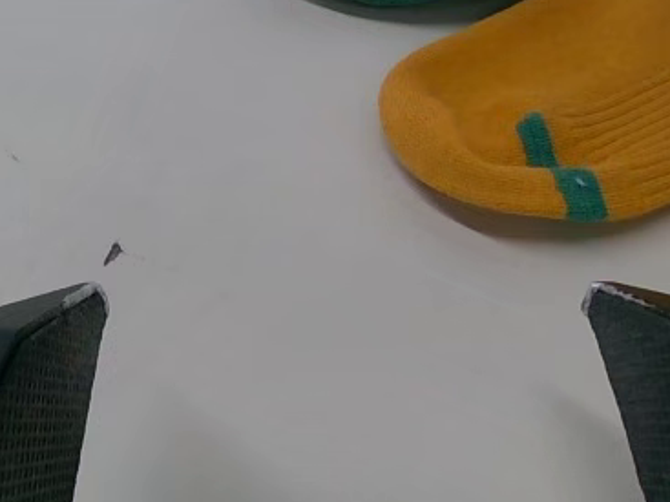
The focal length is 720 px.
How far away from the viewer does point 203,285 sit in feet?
0.511

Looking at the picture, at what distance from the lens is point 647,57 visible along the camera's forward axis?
0.649 ft

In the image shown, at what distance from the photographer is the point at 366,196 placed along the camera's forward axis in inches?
6.82

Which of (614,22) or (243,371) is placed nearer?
(243,371)

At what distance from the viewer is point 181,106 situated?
19.3 centimetres

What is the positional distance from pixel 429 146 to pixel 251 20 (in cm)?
8.3

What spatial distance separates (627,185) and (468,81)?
5.1cm

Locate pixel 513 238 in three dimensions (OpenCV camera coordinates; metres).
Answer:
(0.040, -0.003, 0.165)

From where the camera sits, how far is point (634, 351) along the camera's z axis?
93 mm

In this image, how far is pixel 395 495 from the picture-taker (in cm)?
12.8

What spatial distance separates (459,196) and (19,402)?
0.373ft

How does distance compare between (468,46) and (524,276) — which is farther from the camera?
(468,46)

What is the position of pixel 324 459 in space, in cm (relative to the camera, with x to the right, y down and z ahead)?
(-0.2, 3.8, 13.1)

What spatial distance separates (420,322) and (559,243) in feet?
0.128

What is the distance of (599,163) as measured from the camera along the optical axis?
172 mm

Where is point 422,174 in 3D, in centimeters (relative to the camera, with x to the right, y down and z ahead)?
(2.0, -1.8, 16.9)

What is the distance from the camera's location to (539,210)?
157 mm

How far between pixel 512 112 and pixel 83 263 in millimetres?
111

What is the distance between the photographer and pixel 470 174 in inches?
6.43

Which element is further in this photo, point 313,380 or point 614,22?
point 614,22

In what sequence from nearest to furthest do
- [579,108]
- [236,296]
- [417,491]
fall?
[417,491], [236,296], [579,108]

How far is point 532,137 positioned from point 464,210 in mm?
25

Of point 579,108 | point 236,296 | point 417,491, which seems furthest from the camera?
point 579,108
